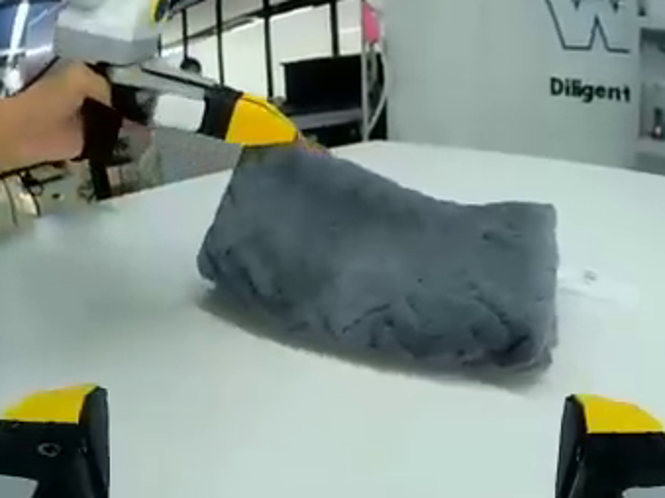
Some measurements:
Set the gripper width for the thick grey plush towel seen at (361, 263): how wide is it, in centimetres? Leave out the unit. 10.9
Report the depth value at the thick grey plush towel seen at (361, 263). Measure in centimetres. Leave out the unit. 26.7
